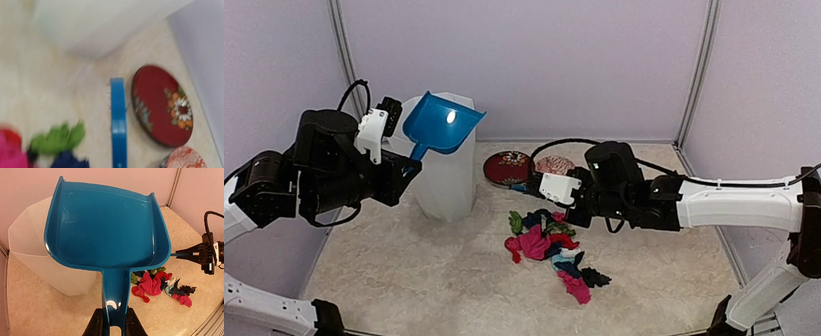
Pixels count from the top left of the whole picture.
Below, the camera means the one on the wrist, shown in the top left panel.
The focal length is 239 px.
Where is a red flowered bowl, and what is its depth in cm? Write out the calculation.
Pixel: (161, 106)
Edge pixels: (137, 70), (185, 143)
Span in pixels = √((185 − 137)² + (143 − 70)²) = 87 px
Real span ≈ 15.8 cm
Depth = focal length × real span ÷ span in pixels = 239 × 15.8 ÷ 87 = 43.4 cm
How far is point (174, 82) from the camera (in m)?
0.47
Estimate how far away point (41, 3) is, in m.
0.30
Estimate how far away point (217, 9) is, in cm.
51.5
